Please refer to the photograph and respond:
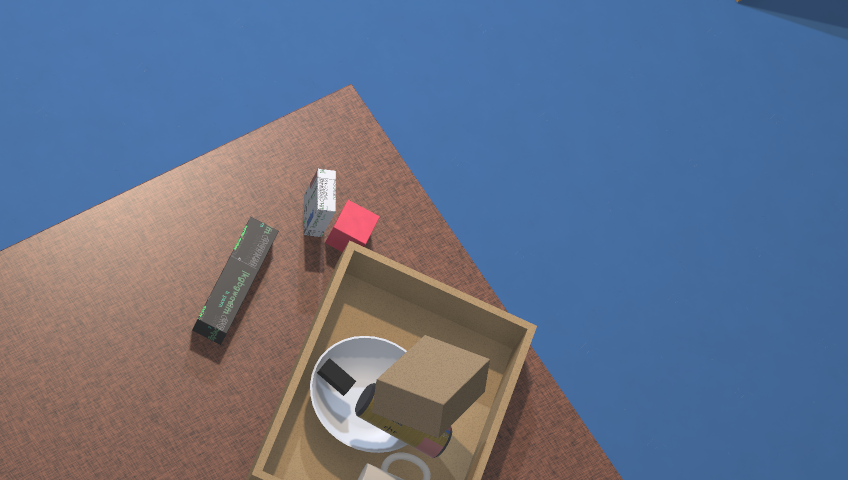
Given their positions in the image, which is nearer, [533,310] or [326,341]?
[326,341]

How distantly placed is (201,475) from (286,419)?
0.502 feet

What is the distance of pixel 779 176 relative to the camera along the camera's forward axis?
17.580 feet

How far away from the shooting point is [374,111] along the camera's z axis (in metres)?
5.162

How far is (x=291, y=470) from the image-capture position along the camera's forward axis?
3.757 m

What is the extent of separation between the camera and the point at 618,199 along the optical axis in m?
5.228

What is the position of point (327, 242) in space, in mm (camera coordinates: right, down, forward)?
(-142, 4, 3930)

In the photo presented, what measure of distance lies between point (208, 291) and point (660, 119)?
1.714 meters

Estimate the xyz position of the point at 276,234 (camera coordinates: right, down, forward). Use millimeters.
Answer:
(-214, -8, 3872)

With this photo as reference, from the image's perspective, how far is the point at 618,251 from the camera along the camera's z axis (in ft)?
16.982

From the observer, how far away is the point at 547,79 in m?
5.306

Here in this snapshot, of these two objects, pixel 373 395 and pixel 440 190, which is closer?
pixel 373 395

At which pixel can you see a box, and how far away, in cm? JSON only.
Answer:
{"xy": [430, 386], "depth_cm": 369.0}

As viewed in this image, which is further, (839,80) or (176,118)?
(839,80)

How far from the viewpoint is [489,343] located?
393.3cm

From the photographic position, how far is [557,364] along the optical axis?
198.00 inches

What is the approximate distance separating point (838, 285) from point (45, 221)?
157.1 centimetres

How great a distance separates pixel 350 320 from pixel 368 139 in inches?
12.08
